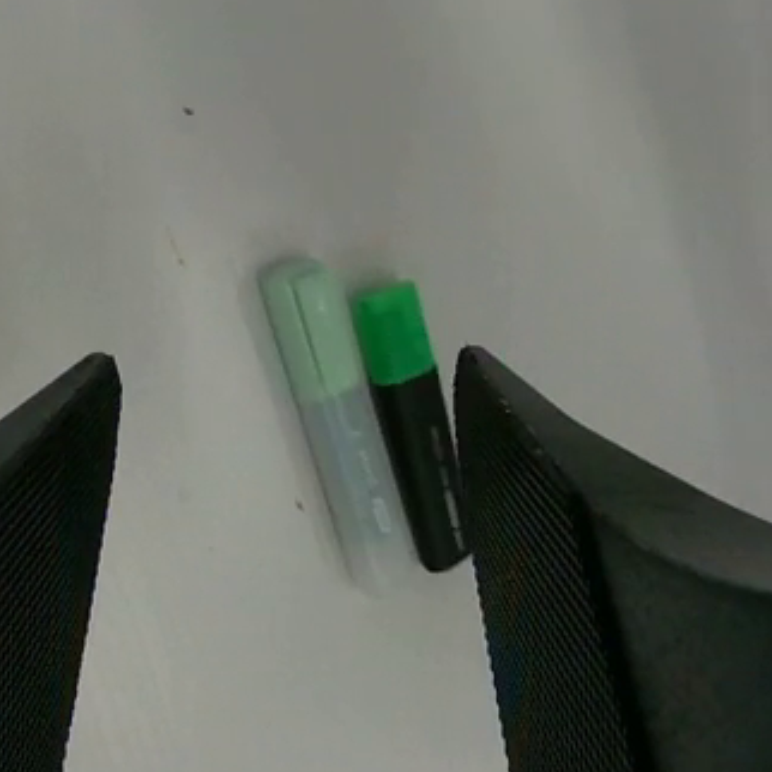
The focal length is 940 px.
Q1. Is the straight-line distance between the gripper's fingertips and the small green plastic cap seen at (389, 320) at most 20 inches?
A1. yes

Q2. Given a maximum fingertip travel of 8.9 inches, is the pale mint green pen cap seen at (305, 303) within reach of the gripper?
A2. yes

